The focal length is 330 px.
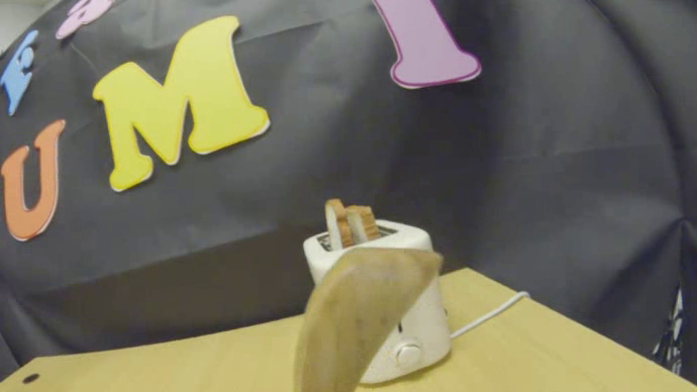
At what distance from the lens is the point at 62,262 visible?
1.810 feet

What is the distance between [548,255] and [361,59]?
50.0 centimetres

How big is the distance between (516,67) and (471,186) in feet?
0.911

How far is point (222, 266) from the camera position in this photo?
545 mm

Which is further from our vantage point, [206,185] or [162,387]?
[206,185]

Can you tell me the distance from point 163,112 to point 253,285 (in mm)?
410

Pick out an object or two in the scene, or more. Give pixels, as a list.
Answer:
- wooden spoon (350, 337)
- toaster (405, 329)

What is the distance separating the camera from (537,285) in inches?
20.98

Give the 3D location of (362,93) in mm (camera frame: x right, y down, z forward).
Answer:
(25, -194, 527)

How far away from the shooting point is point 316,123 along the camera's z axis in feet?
1.741

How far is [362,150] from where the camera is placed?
0.538 meters

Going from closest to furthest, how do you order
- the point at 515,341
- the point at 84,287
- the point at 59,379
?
the point at 515,341, the point at 59,379, the point at 84,287

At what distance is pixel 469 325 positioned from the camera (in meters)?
0.376

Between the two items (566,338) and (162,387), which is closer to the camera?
(566,338)

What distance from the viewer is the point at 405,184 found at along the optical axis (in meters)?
0.547

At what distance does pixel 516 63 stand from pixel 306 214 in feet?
1.634

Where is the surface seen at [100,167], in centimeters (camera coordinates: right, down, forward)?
(-50.4, -10.6, 55.7)

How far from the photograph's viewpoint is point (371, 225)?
1.346 ft
